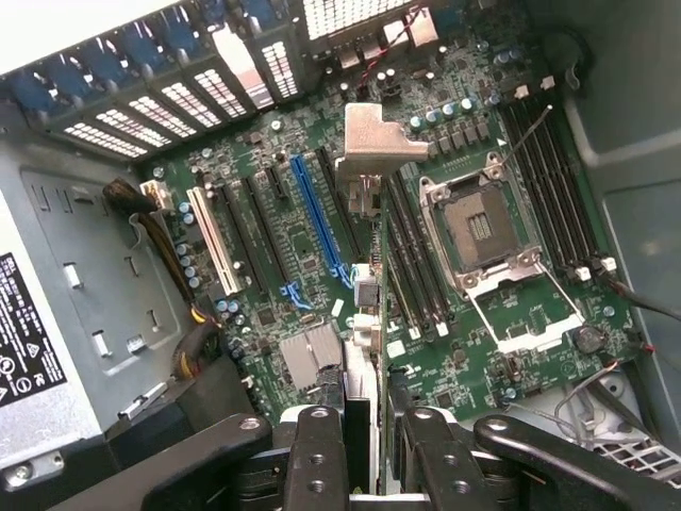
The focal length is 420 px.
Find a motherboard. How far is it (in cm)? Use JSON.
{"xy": [485, 228], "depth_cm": 32.7}
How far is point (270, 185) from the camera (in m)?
0.32
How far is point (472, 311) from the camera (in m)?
0.33
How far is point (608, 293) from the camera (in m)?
0.33
